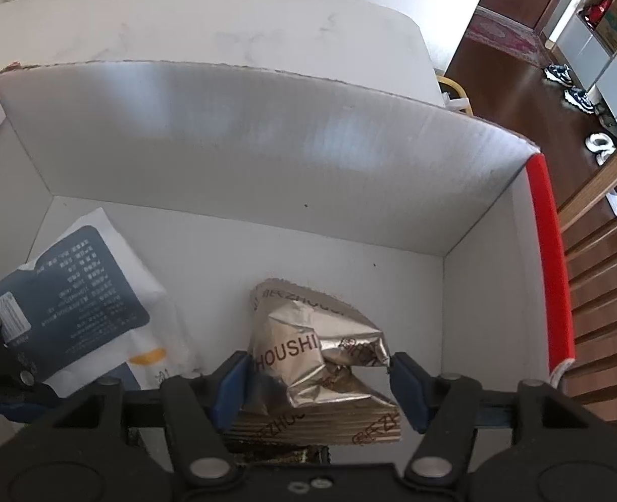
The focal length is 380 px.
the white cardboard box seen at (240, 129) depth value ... 160 millimetres
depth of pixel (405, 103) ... 137 millimetres
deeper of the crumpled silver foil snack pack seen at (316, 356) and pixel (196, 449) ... the crumpled silver foil snack pack seen at (316, 356)
